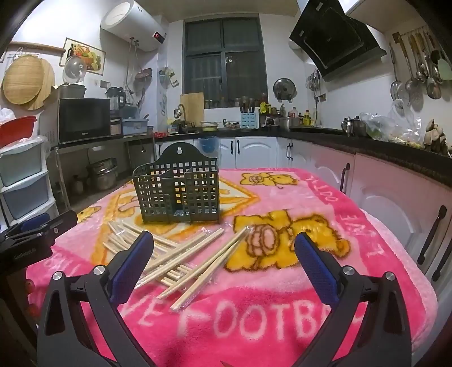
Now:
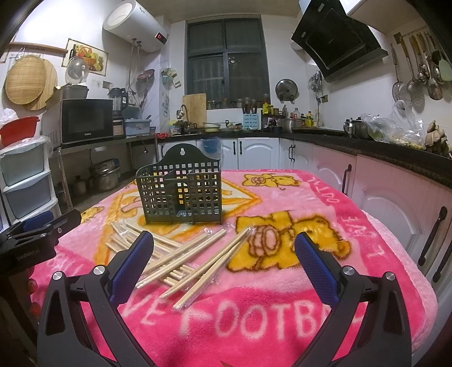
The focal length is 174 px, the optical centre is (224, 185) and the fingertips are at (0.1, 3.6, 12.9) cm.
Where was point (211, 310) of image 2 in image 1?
[209, 310]
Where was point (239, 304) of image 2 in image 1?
[238, 304]
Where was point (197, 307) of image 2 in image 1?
[195, 308]
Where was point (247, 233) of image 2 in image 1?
[246, 232]
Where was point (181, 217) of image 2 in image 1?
[179, 216]
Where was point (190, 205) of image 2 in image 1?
[187, 205]
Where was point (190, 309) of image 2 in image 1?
[188, 310]
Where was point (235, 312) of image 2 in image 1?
[233, 313]
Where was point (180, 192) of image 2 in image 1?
[177, 191]
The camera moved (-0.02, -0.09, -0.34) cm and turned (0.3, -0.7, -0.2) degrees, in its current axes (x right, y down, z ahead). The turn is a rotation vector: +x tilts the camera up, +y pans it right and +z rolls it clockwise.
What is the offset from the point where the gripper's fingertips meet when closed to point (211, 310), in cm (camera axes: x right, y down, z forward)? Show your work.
Same point in image 1: (209, 310)
Lens distortion: too large to triangulate
Estimated depth ≈ 14.6 cm
Right of the camera ≈ -1.4 cm
Down from the camera ≈ 12.9 cm
Offset = (right, down, depth) − fingertips = (-1.4, 12.9, 14.6) − (0.1, 3.6, 12.9) = (-1.5, 9.3, 1.7) cm
Would closing now pinch that exact spot? no
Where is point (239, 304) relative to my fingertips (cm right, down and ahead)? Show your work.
Same point in image 1: (238, 304)
Lens distortion: too large to triangulate
Estimated depth ≈ 15.4 cm
Right of the camera ≈ 1.7 cm
Down from the camera ≈ 12.8 cm
Offset = (right, down, depth) − fingertips = (1.7, 12.8, 15.4) − (0.1, 3.6, 12.9) = (1.6, 9.2, 2.5) cm
Would closing now pinch that exact spot? no
